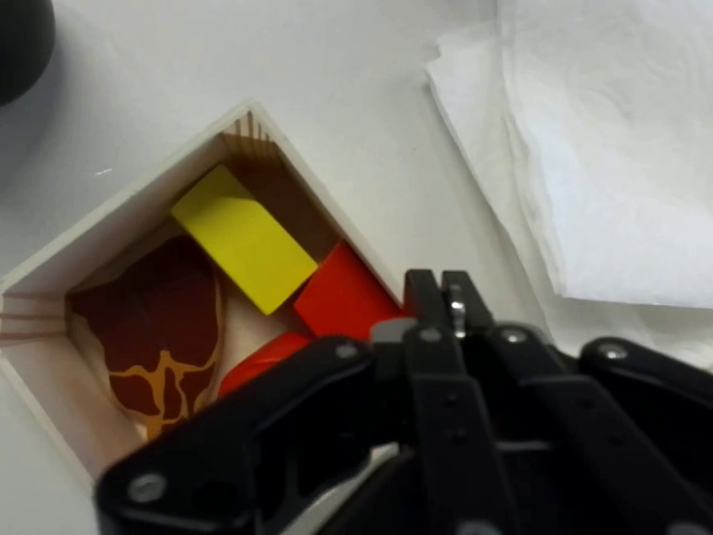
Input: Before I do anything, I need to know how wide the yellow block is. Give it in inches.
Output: roughly 1.2 inches
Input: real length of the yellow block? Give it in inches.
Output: roughly 2.3 inches
